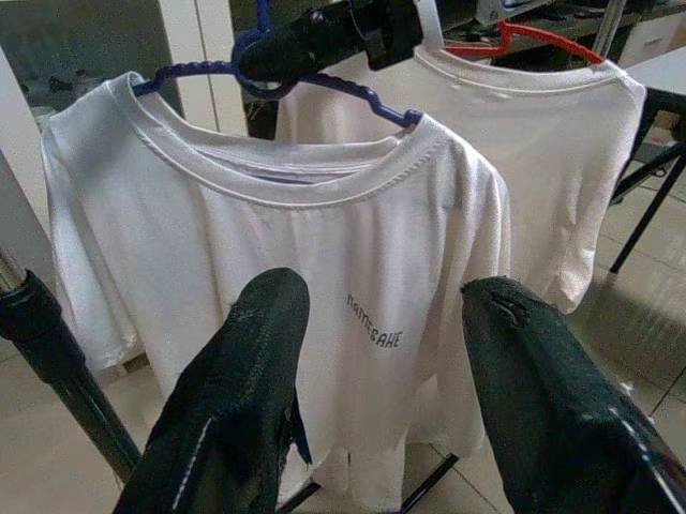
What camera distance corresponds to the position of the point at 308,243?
1.220 ft

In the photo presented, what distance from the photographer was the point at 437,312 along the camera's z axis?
43.1cm

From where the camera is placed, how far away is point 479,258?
35.4 cm

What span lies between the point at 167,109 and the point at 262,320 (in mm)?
282

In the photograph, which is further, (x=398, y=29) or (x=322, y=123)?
(x=322, y=123)

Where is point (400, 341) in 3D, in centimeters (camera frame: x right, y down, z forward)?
(5.4, 8.0, 42.7)

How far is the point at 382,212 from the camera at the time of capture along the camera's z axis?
1.141ft

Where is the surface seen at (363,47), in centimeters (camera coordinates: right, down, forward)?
(1.1, -12.4, 25.3)

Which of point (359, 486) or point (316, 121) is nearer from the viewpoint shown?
point (316, 121)

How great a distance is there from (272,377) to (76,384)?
0.329 metres

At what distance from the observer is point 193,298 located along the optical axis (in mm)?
418

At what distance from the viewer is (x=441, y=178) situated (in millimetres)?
326

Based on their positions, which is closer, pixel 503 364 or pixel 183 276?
pixel 503 364

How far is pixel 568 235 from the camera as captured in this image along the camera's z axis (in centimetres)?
53.1

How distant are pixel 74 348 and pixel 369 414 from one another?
326mm

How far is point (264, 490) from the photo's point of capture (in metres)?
0.070

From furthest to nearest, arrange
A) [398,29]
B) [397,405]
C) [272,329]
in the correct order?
[397,405], [398,29], [272,329]

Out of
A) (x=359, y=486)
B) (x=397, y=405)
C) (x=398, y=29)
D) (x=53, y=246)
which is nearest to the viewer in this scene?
(x=398, y=29)

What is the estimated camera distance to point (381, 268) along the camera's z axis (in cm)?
37.4

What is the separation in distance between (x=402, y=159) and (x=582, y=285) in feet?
1.134

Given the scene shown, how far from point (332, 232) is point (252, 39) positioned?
0.160 m

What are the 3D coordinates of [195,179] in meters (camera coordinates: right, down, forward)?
(-0.117, -0.062, 0.338)

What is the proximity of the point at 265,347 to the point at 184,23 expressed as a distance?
85.9cm
